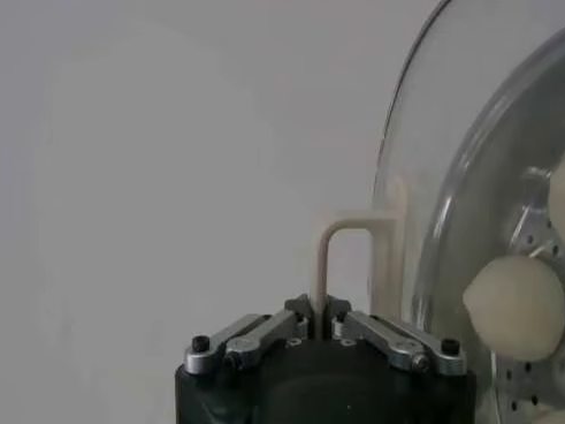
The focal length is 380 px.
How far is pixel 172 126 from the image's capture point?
472mm

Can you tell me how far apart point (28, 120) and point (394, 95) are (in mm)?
470

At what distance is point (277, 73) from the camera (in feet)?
1.480

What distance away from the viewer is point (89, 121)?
1.609ft

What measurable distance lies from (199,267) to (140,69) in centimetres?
25.9

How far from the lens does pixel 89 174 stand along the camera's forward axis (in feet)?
1.637

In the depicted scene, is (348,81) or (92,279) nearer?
(348,81)

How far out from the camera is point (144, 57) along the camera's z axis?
46.7 centimetres

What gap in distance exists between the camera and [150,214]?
1.623 feet

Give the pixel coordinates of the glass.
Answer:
[464,138]

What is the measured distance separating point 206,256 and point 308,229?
0.455 ft

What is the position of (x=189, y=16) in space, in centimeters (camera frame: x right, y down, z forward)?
(-11.1, -23.2, 45.3)

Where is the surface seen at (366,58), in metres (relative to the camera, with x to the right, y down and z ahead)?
(0.100, -0.182, 0.445)

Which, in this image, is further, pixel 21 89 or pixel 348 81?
pixel 21 89

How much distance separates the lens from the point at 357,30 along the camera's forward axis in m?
0.440

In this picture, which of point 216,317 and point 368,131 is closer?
point 368,131

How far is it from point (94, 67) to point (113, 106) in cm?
5.4

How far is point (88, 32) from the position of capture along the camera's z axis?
47.8cm
